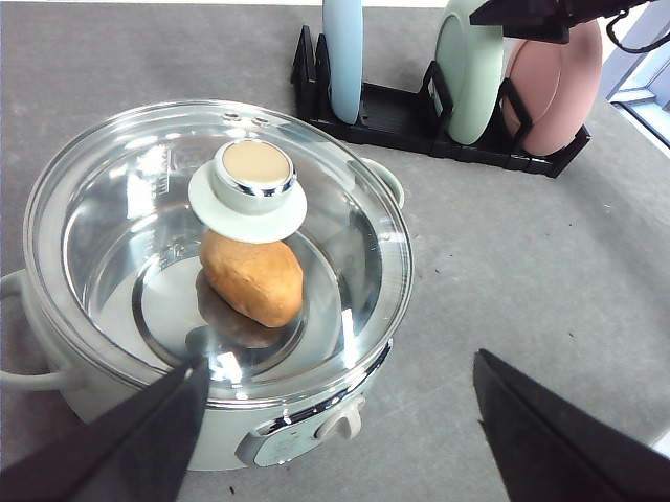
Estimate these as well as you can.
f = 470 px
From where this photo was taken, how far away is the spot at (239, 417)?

9.8 inches.

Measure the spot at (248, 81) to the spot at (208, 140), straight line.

12.4 inches.

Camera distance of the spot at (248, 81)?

25.7 inches.

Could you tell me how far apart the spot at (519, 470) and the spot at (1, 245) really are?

17.8 inches.

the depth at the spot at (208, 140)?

14.7 inches.

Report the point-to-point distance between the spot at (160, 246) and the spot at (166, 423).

12.5 inches.

